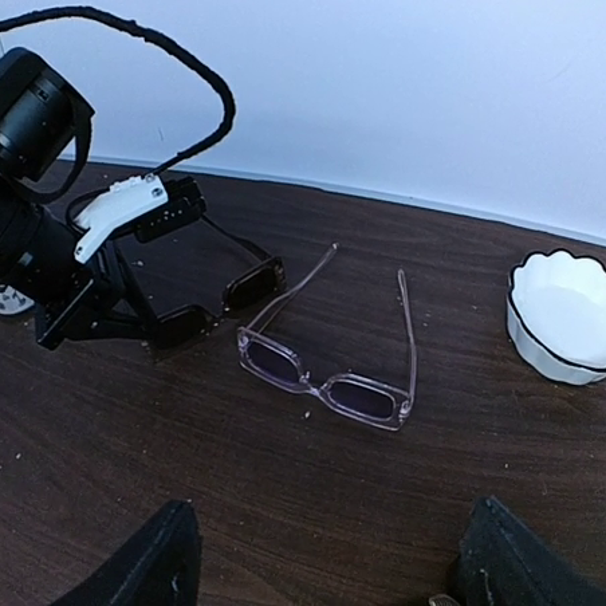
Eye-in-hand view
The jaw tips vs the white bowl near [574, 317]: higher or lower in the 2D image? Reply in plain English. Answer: In the 2D image, the jaw tips appear lower than the white bowl near [574, 317].
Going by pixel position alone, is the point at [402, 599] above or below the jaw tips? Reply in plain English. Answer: The point at [402, 599] appears below the jaw tips in the photo.
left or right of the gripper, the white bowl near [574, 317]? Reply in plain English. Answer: From the hand's current position, the white bowl near [574, 317] is to the right.
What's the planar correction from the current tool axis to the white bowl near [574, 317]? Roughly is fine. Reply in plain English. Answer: To center the white bowl near [574, 317] on the tool axis, the gripper moves 24cm right and 10cm down.
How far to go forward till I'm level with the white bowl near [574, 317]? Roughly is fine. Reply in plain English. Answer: Along the tool axis, the white bowl near [574, 317] sits beyond the tool tip by 28cm.
